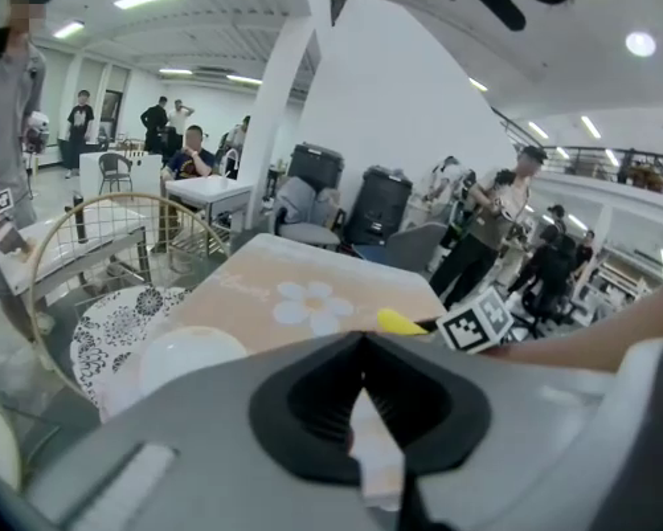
[request] How far away does the spot at (418, 127) sit from the point where this was shot? Measure in m. Number only.
[reply] 2.20
[request] How far away does the spot at (487, 123) sit from the point where this was shot? Measure in m. Number only.
[reply] 2.06
[request] How far away does the spot at (224, 352) sit from the point where this was shot? Measure in m. Number only.
[reply] 0.29
[request] How far away does the spot at (311, 93) sit from the point where this was shot? Measure in m. Number only.
[reply] 2.07
[request] How far away does the spot at (195, 99) sit from the point where this was shot? Measure in m. Number only.
[reply] 3.70
